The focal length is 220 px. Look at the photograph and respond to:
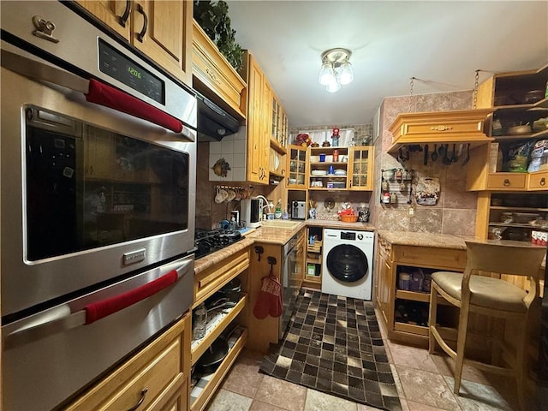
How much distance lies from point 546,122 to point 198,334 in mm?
3100

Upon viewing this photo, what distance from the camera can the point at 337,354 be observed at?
1748 millimetres

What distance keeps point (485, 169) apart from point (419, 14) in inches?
58.8

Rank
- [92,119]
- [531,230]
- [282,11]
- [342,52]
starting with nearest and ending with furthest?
[92,119] < [282,11] < [342,52] < [531,230]

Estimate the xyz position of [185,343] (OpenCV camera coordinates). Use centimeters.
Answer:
(-38, 60, 95)

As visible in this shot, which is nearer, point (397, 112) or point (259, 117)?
point (259, 117)

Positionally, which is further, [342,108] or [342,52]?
[342,108]

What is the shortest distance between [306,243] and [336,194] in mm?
1031

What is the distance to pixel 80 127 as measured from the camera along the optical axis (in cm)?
51

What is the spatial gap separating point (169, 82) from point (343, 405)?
6.18 ft

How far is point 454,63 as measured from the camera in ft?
6.09

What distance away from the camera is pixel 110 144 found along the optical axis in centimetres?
59

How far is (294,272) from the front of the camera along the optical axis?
2359 millimetres

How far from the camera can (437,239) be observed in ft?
6.73

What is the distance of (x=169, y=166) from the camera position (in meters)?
0.80

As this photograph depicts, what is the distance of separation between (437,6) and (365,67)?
26.0 inches

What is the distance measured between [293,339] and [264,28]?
95.1 inches

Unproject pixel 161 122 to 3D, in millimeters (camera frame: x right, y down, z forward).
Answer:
(-338, -248, 659)

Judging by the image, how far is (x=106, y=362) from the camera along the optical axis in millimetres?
587

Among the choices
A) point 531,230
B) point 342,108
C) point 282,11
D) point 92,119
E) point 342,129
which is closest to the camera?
point 92,119

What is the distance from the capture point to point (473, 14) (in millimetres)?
1358

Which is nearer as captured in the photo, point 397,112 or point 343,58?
point 343,58

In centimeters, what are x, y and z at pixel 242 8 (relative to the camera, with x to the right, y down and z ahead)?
(-19, -120, 134)
